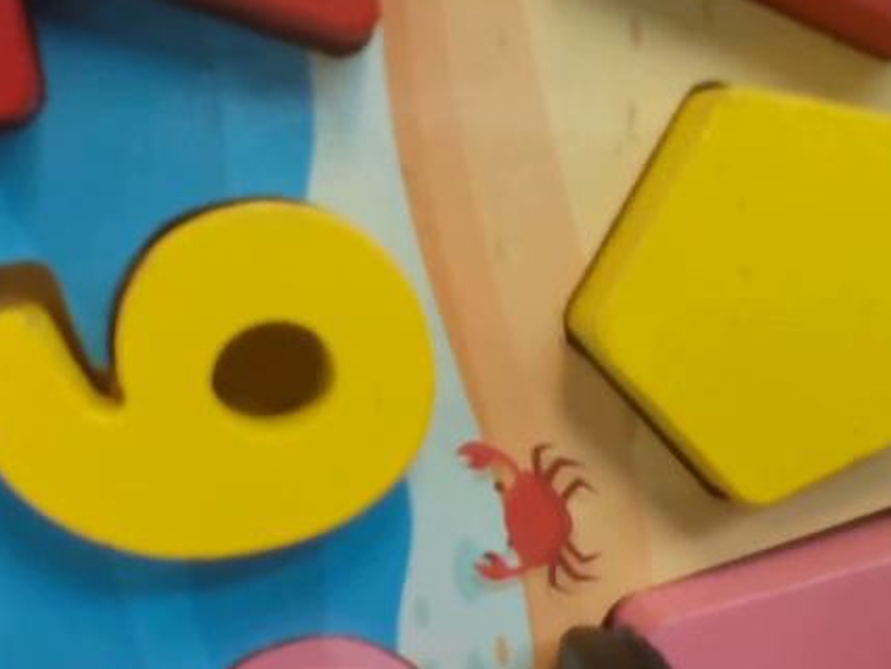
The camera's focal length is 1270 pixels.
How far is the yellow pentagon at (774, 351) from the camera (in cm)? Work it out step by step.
Physical span: about 3.3 cm
Opposite edges: (744, 499), (825, 103)
Span in the image = sqrt((825 - 744)^2 + (499 - 103)^2) = 404 px
Distance = focal length * physical span / span in the image = 1270 * 3.3 / 404 = 10.4 cm
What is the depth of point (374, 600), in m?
0.117
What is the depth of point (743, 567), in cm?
11.8
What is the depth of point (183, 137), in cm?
10.6
